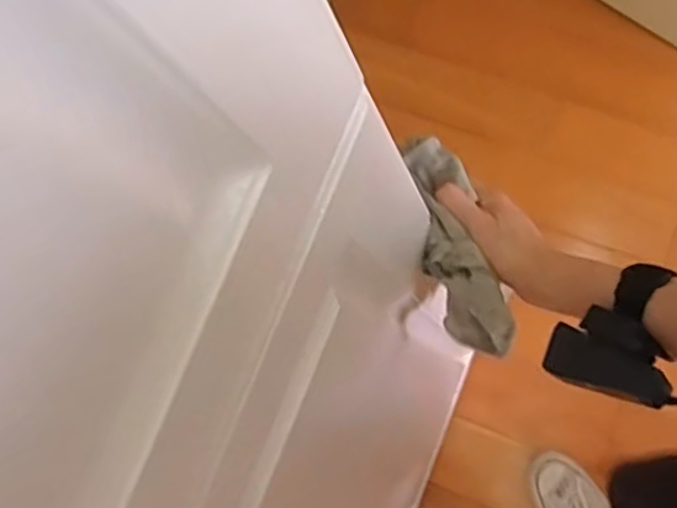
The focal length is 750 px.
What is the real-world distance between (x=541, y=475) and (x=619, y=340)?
938 mm

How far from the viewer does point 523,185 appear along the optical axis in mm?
1468

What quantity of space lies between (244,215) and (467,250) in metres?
0.28

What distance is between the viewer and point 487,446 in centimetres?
135.3

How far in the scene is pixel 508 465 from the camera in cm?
134.3

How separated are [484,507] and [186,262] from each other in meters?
1.25

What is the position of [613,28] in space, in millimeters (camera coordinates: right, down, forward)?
(559, -453, 1427)

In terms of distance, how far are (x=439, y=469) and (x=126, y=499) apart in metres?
1.20

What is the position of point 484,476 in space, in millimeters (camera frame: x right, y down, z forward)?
(274, 407, 1343)

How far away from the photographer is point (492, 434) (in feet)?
4.45

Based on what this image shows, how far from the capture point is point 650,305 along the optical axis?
0.40 meters

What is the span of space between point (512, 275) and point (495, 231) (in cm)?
3.2

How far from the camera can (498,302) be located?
0.49m

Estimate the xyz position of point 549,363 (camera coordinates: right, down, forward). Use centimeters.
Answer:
(12.7, 6.5, 42.8)

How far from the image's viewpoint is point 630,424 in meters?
1.30

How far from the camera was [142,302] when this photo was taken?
20.2 cm

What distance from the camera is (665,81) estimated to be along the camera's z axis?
140.9 cm
